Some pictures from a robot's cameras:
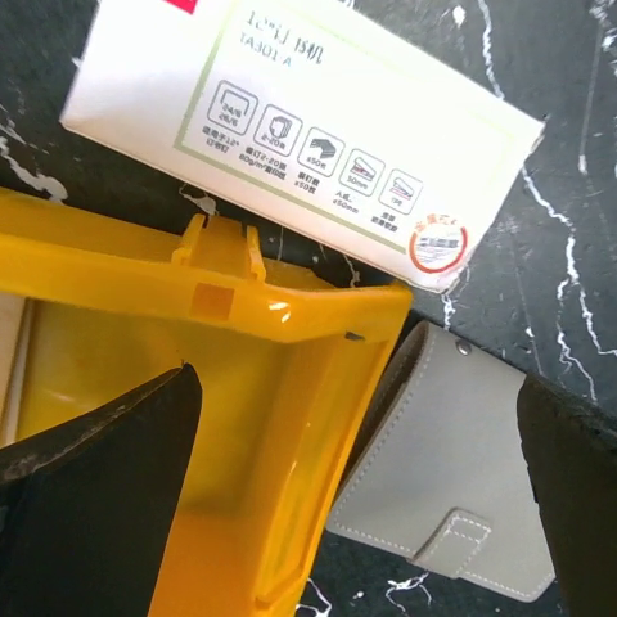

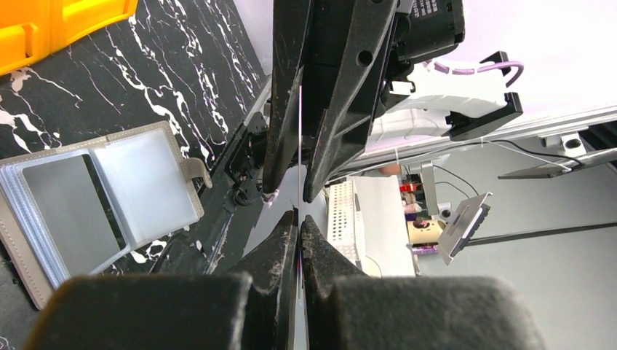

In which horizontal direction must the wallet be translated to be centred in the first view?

left

